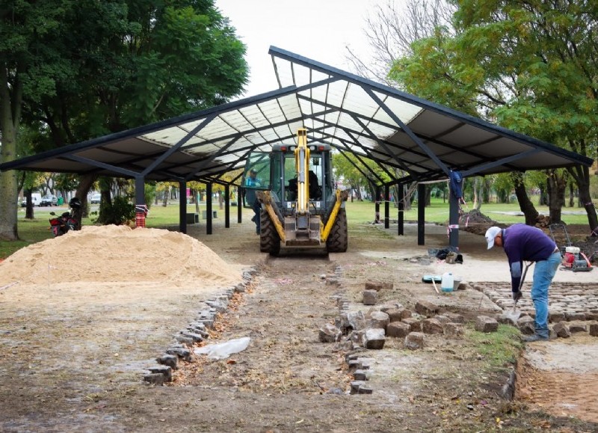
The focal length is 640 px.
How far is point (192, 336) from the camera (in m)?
8.023
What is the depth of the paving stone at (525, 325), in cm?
827.3
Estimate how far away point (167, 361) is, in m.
6.773
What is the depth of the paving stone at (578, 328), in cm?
835.2
